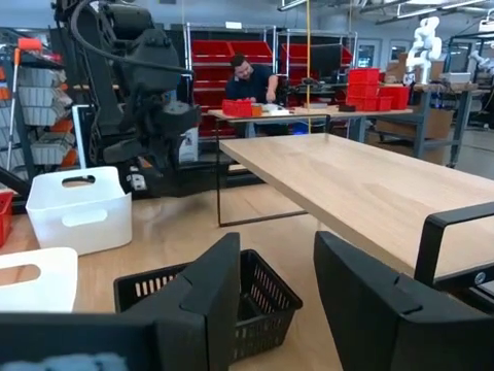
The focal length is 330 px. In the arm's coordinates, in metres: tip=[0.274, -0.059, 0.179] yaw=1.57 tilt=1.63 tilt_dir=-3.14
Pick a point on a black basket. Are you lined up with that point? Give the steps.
Black basket: at (269, 321)
Going straight down, the gripper lands at: (276, 356)
Error right in the image ≈ 0.007 m (measured parallel to the ground, though from here the point appears left of the landing spot)
Error up in the image ≈ 0.144 m
Image right, in the arm's axes = (cos(yaw), sin(yaw)) = (cos(1.57), sin(1.57)) = (0.001, 1.000)
Image up, in the arm's axes = (-sin(yaw), cos(yaw)) = (-1.000, 0.001)
Move = error right × image right + error up × image up = 0.007 × (0.001, 1.000) + 0.144 × (-1.000, 0.001) = (-0.144, 0.007) m
Goal = tip + move = (0.274, -0.059) + (-0.144, 0.007) = (0.130, -0.052) m
Length of the move = √((-0.144)² + 0.007²) = 0.144 m
Lined up (within 0.02 m)? 0.144 ≥ 0.02, so no
